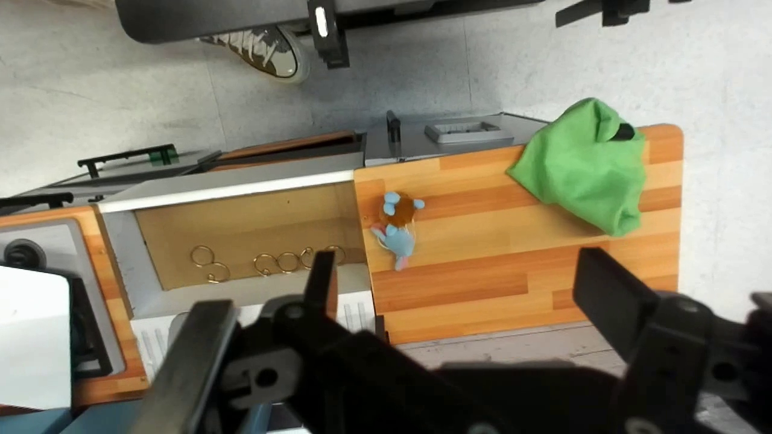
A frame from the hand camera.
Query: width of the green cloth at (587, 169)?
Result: I'd estimate 13.5cm.
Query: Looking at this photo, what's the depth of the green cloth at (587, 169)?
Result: The depth is 48.8cm.
